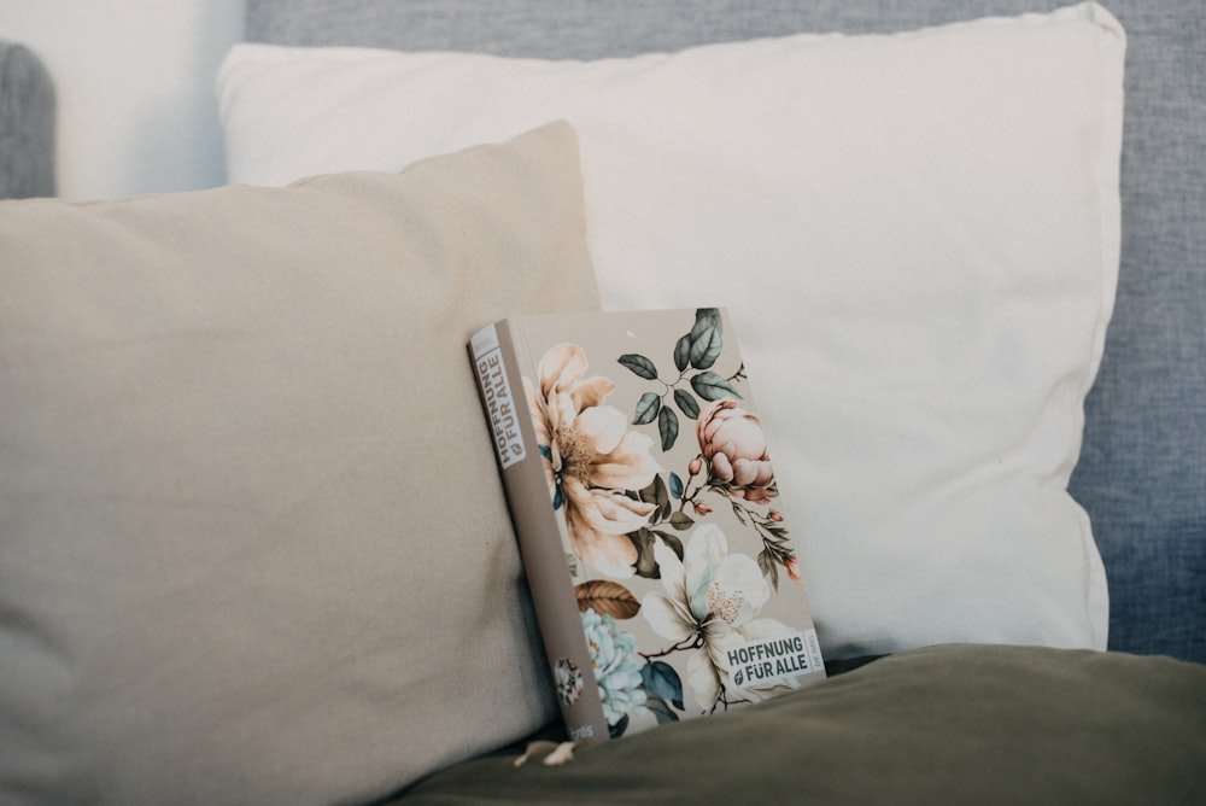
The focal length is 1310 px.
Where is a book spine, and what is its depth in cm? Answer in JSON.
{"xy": [538, 527], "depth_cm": 62.4}
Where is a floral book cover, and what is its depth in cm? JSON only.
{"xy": [647, 514], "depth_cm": 64.8}
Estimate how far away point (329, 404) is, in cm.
57.9
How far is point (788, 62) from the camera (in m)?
0.79
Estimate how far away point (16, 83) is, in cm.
84.9
